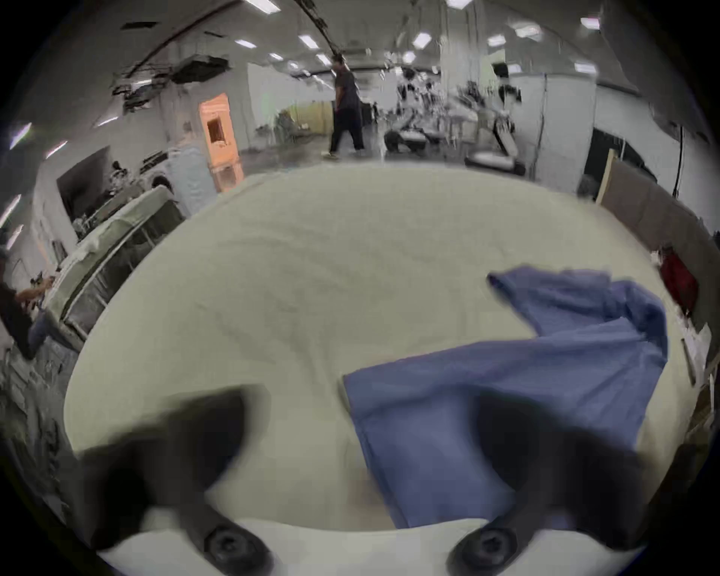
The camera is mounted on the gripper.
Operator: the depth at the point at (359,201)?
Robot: roughly 45.8 centimetres
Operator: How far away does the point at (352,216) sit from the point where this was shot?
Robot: roughly 40.3 centimetres
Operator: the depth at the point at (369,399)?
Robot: roughly 16.2 centimetres
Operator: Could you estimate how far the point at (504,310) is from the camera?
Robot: roughly 21.8 centimetres
